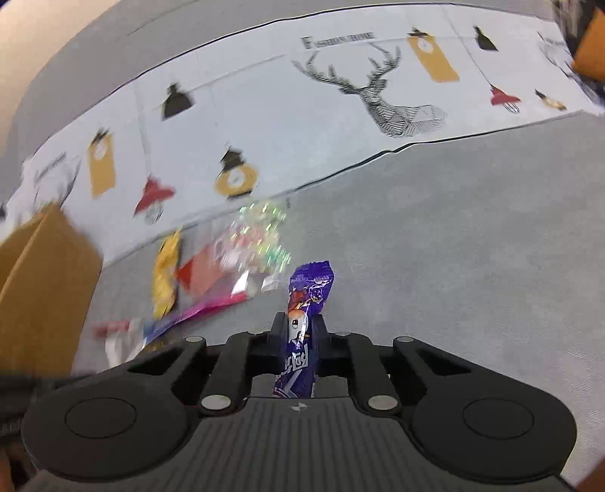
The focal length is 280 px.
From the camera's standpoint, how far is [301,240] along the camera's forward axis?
0.28 meters

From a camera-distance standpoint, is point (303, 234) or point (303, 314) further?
point (303, 234)

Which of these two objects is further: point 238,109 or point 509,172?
point 238,109

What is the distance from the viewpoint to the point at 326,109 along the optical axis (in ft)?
1.22

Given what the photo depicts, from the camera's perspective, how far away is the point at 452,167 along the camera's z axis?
29.5 centimetres

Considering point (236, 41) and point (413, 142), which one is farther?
point (236, 41)

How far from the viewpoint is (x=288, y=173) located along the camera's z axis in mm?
360

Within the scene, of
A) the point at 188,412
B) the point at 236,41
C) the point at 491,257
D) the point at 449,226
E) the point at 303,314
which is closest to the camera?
the point at 188,412

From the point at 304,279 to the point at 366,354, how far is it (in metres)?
0.07

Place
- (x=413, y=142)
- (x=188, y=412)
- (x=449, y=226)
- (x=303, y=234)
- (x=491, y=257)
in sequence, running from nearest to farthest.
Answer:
(x=188, y=412) → (x=491, y=257) → (x=449, y=226) → (x=303, y=234) → (x=413, y=142)

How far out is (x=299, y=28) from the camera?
0.37 meters

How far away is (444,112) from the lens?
0.35m

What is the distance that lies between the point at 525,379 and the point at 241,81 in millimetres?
502

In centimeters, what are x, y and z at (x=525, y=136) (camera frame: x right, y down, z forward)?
(33.8, -18.0, 30.0)

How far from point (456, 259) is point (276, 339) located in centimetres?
18.9

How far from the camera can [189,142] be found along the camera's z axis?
38.2cm

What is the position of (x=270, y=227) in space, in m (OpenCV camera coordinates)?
(-0.034, -0.031, 0.305)

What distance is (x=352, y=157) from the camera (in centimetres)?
34.8

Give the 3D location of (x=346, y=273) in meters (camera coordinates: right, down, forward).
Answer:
(0.038, 0.016, 0.245)

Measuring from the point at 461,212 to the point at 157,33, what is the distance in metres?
0.59

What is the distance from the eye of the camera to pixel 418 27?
0.36 metres

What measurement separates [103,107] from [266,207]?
1.318 ft

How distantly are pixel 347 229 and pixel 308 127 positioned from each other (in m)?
0.18
